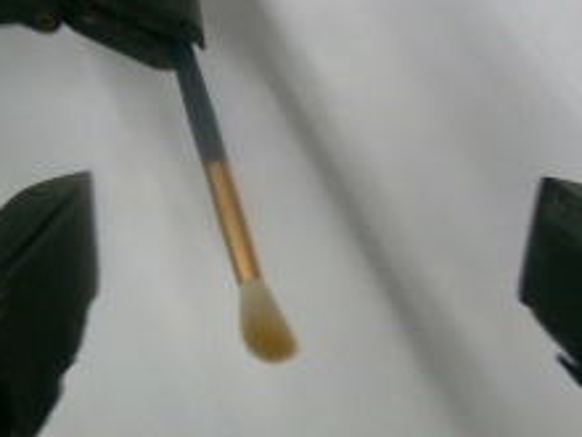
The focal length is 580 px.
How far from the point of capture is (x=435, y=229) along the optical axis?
0.251 metres

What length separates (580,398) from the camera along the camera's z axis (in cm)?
24.2

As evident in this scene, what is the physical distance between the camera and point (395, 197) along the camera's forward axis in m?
0.254

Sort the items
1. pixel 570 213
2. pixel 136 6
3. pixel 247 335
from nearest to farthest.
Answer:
pixel 570 213
pixel 247 335
pixel 136 6

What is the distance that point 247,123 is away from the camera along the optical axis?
261 millimetres

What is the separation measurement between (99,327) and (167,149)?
0.281 ft

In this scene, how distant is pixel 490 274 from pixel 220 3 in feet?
0.564

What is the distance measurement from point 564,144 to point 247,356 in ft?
0.536

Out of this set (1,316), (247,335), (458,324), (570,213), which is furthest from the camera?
(458,324)

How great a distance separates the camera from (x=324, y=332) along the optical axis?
250 mm

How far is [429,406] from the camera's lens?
245 mm

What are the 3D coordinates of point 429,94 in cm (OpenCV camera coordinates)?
(6.1, -5.6, 25.7)

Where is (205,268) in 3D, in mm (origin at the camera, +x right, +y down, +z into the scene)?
(-39, 22, 255)

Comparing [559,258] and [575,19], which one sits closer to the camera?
[559,258]

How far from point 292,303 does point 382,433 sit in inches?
2.51

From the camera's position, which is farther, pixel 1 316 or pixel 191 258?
pixel 191 258

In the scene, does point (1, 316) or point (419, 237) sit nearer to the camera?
point (1, 316)

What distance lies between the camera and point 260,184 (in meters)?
0.258

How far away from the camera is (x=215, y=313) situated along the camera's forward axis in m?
0.254

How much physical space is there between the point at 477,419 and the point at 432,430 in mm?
19

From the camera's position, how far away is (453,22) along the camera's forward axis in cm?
26.0

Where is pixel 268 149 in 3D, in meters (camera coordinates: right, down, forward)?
(-0.011, -0.031, 0.259)

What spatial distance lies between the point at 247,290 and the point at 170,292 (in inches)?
4.76
